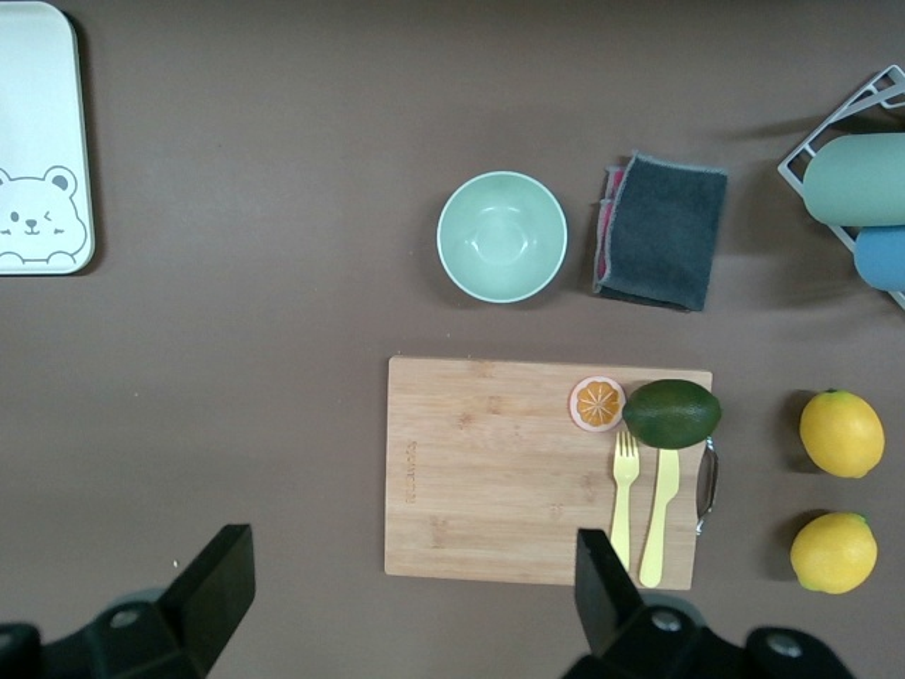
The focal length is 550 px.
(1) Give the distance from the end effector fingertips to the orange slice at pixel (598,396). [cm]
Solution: 42.1 cm.
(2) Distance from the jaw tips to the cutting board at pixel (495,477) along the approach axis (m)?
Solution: 0.397 m.
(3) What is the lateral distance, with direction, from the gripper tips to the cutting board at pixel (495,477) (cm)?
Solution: 5.6 cm to the right.
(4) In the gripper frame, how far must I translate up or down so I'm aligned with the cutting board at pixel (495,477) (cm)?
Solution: 12.9 cm down.
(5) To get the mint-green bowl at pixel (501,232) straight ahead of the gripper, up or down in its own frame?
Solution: Up.
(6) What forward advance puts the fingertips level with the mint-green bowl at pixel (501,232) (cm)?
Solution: 39.9 cm.
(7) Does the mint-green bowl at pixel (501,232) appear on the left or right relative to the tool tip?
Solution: Right.
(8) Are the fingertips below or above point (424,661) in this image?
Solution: Above.
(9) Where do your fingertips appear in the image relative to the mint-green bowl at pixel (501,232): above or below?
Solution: Below.
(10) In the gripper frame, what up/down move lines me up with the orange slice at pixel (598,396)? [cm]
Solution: 4.1 cm down.
